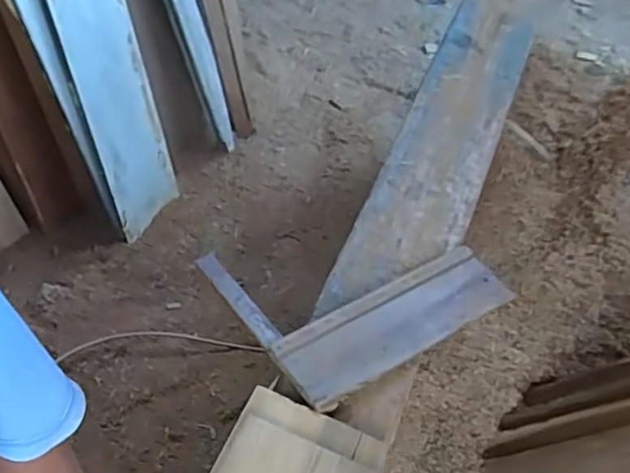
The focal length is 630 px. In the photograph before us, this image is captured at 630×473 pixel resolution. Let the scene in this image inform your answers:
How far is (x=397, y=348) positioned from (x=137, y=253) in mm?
1043

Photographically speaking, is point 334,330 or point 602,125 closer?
point 334,330

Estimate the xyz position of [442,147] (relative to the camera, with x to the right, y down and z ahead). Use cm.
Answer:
(22.9, -15.2, 123.6)

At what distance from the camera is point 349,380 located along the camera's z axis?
32.85 inches

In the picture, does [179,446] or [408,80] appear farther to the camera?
[408,80]

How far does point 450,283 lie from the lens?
0.979m

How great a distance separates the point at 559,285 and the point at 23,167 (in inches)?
51.12

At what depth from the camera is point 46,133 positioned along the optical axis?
157.5 centimetres

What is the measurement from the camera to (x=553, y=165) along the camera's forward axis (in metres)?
1.581

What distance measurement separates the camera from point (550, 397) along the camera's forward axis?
46.82 inches

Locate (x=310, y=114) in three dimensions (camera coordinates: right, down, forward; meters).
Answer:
(-0.025, -0.394, 2.272)

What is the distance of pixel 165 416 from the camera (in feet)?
4.681

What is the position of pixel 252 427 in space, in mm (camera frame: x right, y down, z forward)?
(-80, 242, 765)

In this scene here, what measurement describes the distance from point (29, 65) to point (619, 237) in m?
1.339

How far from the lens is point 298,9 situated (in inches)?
108.85

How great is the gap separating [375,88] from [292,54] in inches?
13.03

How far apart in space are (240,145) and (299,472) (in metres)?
1.524

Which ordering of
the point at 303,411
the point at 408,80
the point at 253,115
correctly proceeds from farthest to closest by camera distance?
the point at 408,80 → the point at 253,115 → the point at 303,411

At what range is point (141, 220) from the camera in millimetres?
1754

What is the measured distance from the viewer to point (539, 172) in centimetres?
158.8

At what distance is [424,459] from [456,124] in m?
0.642

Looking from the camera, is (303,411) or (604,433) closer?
(303,411)

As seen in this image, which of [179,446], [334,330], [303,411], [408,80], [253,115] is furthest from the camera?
[408,80]
